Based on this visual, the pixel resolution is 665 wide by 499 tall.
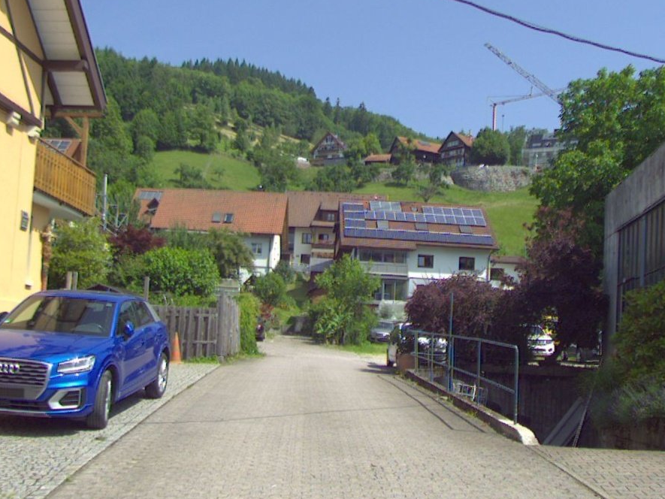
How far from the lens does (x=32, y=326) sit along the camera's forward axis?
8.84 m

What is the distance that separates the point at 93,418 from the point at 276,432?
6.92 feet

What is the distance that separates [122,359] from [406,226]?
65141 mm

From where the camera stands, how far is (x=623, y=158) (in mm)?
45809

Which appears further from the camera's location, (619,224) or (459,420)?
(619,224)

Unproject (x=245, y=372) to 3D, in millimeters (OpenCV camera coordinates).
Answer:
(-1961, 2661, 16510)

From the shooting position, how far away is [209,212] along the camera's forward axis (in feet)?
255

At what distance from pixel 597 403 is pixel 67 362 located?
8059 mm

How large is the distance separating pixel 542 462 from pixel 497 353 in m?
3.51

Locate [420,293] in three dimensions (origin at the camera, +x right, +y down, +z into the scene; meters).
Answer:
(2.38, 1.18, 20.54)

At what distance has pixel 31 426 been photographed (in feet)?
27.0

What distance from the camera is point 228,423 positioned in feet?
30.3

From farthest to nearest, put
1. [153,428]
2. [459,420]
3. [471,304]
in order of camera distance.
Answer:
[471,304] → [459,420] → [153,428]

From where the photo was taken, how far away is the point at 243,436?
8.38m

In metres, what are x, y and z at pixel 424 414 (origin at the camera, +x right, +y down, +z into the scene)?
(1.31, 2.25, 10.49)

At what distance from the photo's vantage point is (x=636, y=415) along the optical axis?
1063 cm

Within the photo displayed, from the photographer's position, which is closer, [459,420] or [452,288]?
[459,420]

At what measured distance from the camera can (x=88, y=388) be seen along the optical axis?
310 inches

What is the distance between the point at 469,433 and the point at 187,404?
4.10m

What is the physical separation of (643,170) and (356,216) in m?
56.6

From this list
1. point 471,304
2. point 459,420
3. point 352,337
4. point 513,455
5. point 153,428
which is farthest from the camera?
point 352,337

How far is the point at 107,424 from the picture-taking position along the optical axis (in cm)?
840

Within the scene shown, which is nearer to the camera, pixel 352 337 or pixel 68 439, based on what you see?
pixel 68 439
